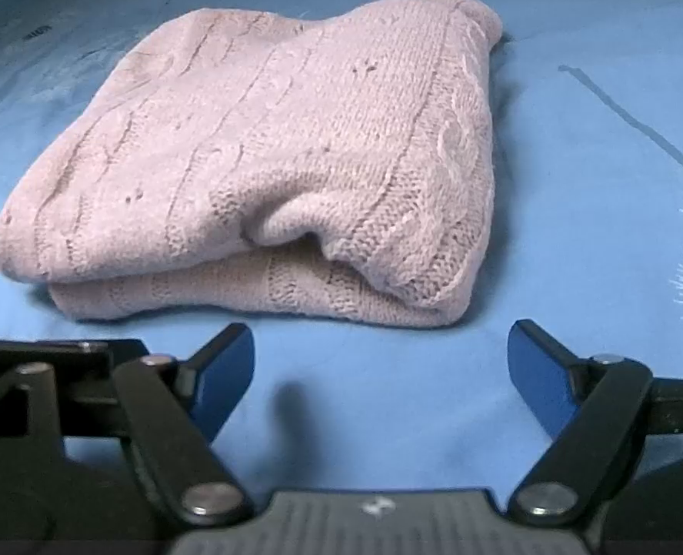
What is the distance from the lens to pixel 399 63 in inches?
8.01

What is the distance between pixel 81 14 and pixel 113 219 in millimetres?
843

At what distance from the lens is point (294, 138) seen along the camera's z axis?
185 mm

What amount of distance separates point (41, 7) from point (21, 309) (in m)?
1.126

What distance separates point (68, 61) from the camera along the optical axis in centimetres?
61.4

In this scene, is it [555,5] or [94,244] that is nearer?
[94,244]

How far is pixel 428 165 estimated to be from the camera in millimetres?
175

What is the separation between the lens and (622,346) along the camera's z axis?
15.9cm

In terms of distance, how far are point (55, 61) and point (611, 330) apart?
2.337 ft

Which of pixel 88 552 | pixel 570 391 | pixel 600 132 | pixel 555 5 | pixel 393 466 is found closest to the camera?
pixel 88 552

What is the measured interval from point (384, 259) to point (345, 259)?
0.012 meters

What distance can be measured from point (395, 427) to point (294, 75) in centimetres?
14.3

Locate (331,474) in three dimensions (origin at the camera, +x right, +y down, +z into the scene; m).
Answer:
(-0.004, 0.058, 0.161)

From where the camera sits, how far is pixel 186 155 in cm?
20.8

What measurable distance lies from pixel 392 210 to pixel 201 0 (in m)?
0.589

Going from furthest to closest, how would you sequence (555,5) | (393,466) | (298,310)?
(555,5)
(298,310)
(393,466)

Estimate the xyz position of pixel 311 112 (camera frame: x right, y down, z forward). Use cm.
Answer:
(-1.1, -5.7, 19.4)

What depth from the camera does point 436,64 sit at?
20.7cm

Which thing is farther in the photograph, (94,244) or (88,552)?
(94,244)

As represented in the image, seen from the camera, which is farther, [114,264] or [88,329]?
[88,329]

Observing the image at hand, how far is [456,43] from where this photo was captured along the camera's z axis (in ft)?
0.734

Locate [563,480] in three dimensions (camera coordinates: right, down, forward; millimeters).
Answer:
(26, 25, 63)

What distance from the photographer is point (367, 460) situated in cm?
16.1
